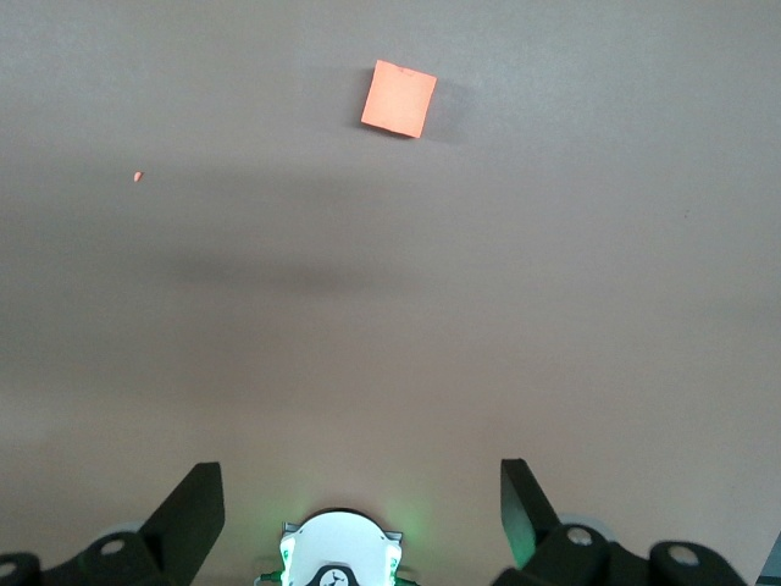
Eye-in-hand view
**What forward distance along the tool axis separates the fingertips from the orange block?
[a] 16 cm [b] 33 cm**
b

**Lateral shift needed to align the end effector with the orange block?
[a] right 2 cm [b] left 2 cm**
a

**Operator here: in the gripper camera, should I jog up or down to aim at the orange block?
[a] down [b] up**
b

